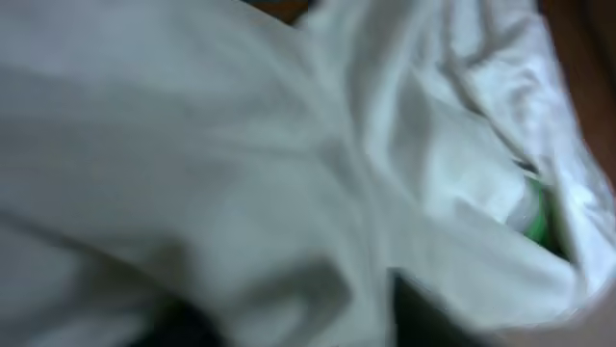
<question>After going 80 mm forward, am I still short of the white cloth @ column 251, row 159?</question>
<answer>no</answer>
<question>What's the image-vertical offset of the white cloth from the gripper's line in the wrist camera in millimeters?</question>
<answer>up: 26 mm</answer>
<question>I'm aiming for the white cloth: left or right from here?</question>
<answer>left</answer>
